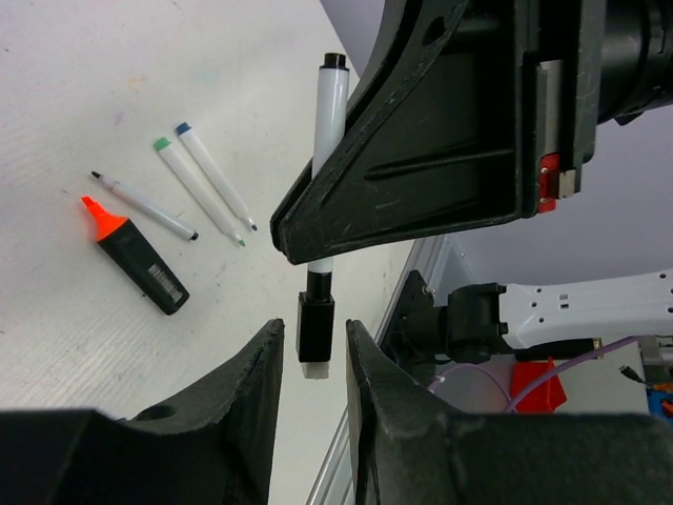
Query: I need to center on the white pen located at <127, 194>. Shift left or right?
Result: Left.
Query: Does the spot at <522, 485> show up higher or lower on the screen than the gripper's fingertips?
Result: Lower.
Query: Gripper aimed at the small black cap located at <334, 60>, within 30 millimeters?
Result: No.
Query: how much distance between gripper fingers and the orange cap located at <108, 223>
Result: About 201 millimeters.
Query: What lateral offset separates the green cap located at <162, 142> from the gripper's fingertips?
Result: Left by 135 millimeters.
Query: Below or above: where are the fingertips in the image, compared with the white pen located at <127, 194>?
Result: Below.
